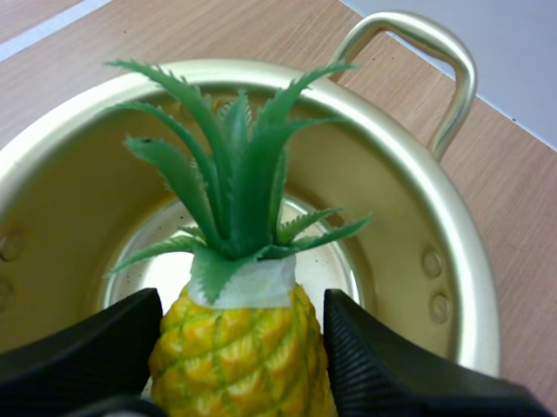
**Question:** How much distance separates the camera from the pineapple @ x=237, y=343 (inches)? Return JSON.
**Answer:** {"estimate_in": 3.3}

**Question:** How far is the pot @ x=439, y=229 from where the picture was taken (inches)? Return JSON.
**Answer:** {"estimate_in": 4.2}

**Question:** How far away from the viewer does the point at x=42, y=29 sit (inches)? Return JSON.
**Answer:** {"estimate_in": 8.5}

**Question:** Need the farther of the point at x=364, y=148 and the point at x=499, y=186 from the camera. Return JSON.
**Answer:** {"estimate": "point at x=499, y=186"}

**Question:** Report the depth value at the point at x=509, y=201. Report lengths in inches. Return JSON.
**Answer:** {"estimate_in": 7.7}

